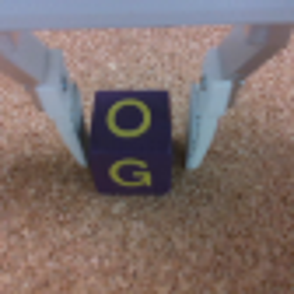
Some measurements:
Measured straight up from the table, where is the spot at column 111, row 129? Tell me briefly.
Its height is 3.4cm.
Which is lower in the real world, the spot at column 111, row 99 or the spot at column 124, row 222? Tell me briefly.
The spot at column 124, row 222 is lower.
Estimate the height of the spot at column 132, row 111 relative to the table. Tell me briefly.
Its height is 3.4cm.
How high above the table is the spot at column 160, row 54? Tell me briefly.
It's 0.0cm up.
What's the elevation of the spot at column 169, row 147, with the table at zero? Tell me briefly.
It's 3.2cm up.
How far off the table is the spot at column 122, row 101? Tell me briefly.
It's 3.4cm up.
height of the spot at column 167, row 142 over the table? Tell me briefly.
It's 3.3cm up.
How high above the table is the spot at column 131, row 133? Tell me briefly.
Its height is 3.3cm.
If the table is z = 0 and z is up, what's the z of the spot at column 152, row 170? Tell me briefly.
Its height is 2.1cm.
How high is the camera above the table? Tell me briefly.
The camera is at 15.5cm.
